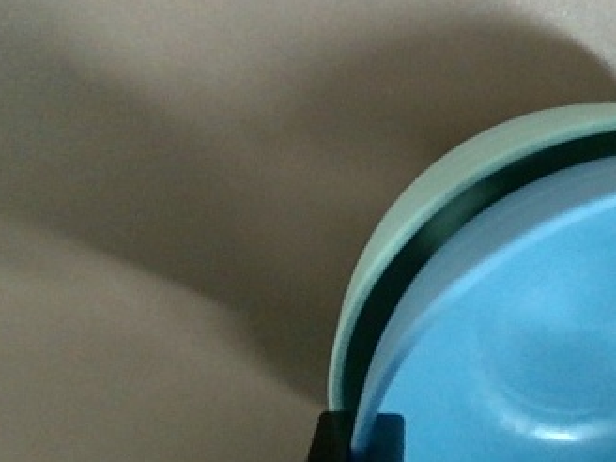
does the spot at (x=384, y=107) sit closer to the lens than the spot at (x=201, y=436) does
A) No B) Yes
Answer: B
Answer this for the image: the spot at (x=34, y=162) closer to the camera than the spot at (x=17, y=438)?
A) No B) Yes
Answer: B
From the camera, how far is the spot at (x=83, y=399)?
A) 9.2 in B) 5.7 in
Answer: A
